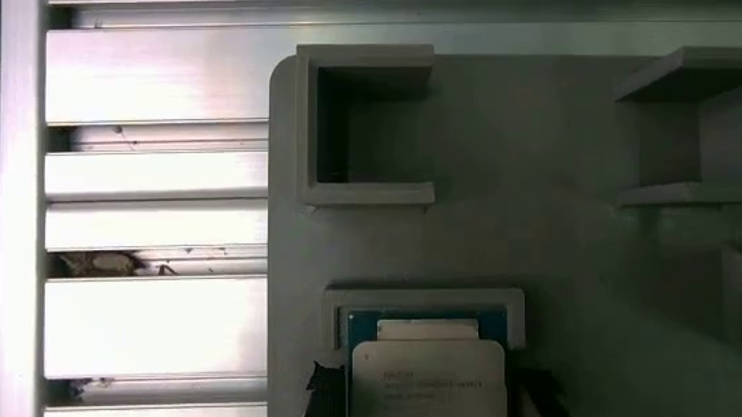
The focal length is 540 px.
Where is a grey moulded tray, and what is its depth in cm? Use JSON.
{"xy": [724, 115], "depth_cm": 15.5}
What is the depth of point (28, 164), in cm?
17.0
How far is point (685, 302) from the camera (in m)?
0.166
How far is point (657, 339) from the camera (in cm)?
16.6
